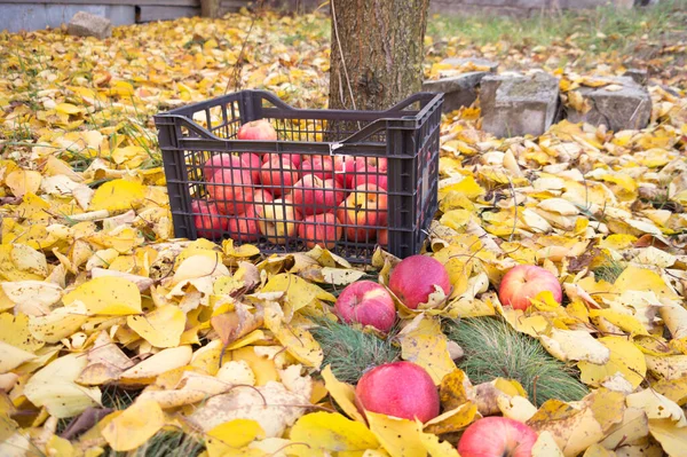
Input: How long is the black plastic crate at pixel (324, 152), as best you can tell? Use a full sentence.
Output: The length of the black plastic crate at pixel (324, 152) is about 366 millimetres.
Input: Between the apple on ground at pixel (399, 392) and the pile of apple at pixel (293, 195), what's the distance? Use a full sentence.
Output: Measured in 3D, the distance from the apple on ground at pixel (399, 392) to the pile of apple at pixel (293, 195) is 378 millimetres.
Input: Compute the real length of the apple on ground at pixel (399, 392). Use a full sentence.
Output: The true length of the apple on ground at pixel (399, 392), not its pixel size, is 81 millimetres.
